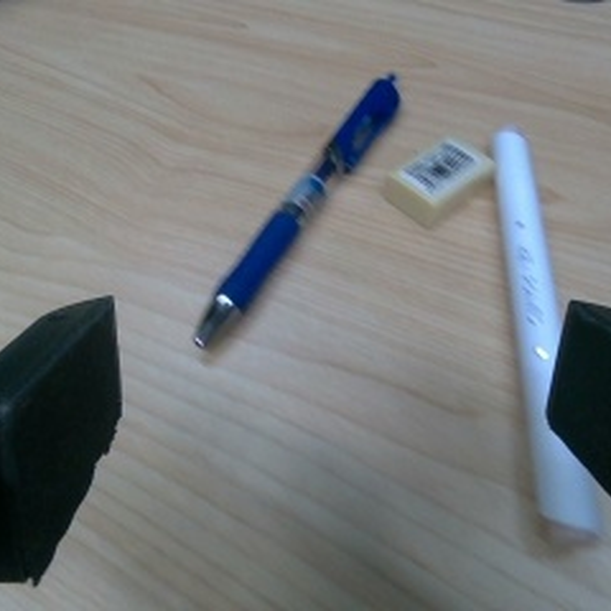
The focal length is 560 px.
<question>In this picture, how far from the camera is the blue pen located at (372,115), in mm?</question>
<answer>218 millimeters</answer>
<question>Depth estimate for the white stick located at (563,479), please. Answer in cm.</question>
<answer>13.0 centimeters</answer>
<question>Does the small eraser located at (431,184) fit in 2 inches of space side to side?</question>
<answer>Yes</answer>
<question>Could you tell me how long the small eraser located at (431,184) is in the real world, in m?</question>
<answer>0.034 meters</answer>
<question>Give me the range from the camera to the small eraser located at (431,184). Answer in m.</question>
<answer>0.188 meters</answer>
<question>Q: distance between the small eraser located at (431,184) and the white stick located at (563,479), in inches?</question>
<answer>4.0 inches</answer>
